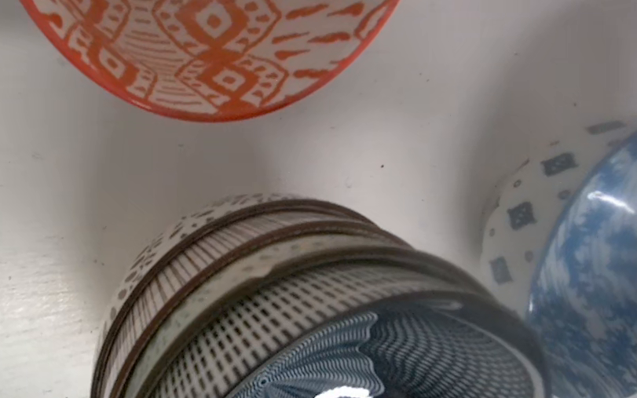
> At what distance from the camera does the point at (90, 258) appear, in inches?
7.4 inches
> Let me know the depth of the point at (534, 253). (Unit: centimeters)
22.2 centimeters
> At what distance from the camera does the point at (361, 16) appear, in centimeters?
15.5 centimeters
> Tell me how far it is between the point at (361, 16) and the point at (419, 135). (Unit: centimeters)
10.0 centimeters
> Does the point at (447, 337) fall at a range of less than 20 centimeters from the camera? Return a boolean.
True
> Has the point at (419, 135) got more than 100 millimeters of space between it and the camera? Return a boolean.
True
